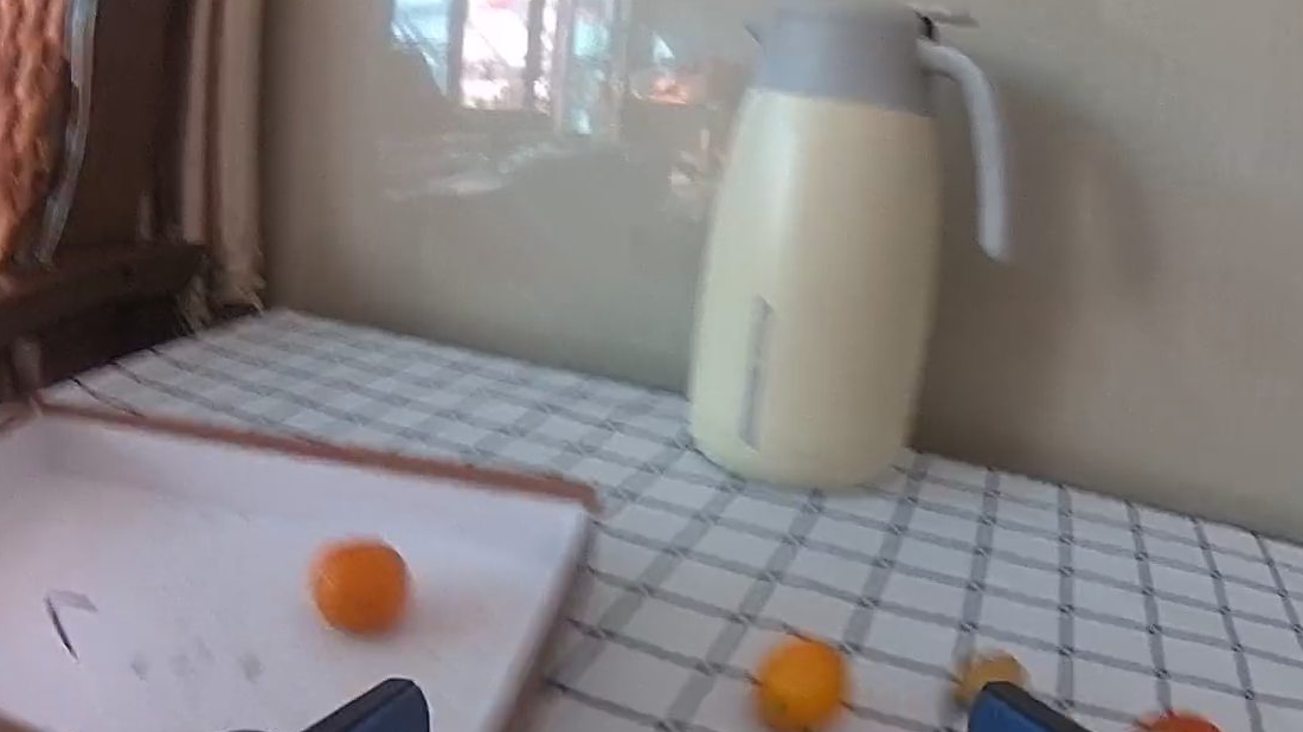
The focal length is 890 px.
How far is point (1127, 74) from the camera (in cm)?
47.4
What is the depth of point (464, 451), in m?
0.51
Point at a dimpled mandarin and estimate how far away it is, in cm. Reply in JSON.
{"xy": [806, 673], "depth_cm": 30.4}
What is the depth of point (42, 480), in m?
0.40
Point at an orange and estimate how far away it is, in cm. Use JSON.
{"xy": [358, 583], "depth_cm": 32.0}
